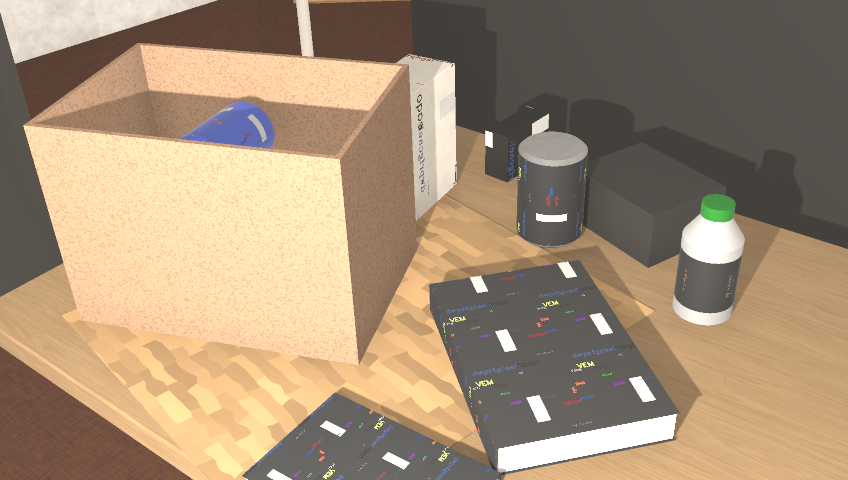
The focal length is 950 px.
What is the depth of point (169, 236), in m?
0.868
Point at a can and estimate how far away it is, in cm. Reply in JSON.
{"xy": [551, 189], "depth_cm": 100.0}
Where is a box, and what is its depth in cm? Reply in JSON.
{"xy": [644, 201], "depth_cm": 100.1}
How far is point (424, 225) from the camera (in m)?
1.093
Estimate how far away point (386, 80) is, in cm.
94.1
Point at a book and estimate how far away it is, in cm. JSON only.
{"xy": [548, 367], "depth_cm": 83.2}
